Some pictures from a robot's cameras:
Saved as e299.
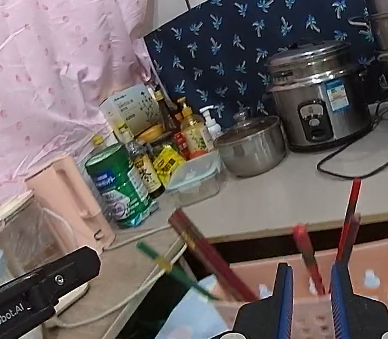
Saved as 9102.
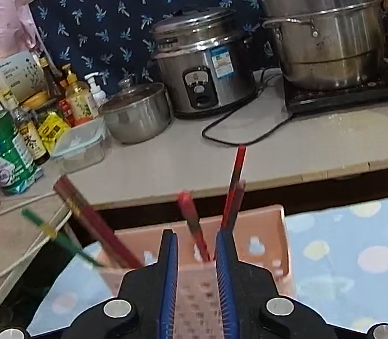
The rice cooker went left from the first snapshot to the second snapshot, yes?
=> yes
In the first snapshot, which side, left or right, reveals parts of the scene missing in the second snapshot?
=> left
